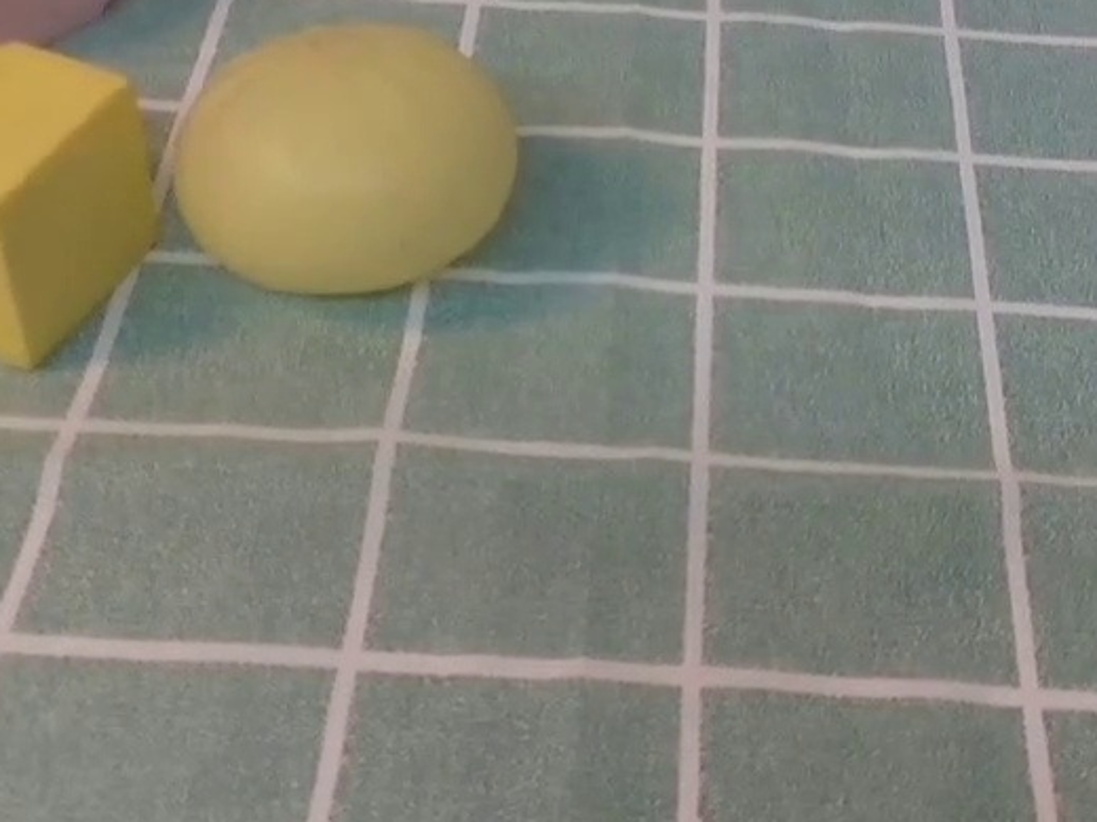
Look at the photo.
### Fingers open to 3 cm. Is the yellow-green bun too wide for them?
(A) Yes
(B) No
(A) Yes

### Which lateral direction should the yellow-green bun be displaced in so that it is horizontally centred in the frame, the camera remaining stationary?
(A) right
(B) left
(A) right

